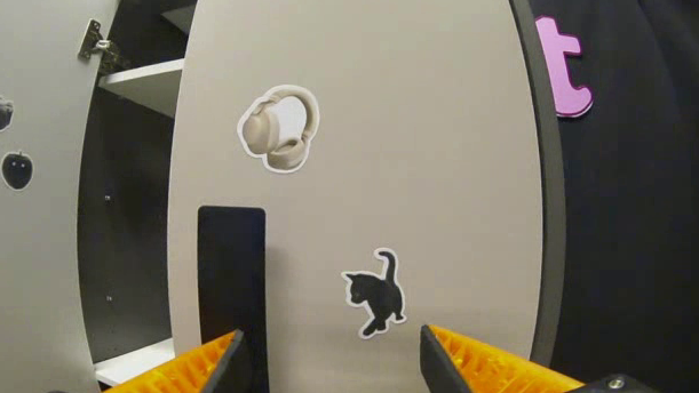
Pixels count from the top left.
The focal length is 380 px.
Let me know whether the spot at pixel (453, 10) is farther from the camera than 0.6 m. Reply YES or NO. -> NO
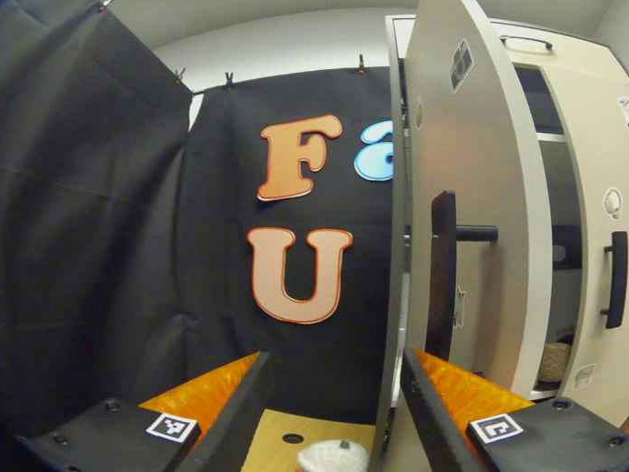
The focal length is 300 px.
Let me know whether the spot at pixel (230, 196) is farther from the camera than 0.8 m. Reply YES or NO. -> YES
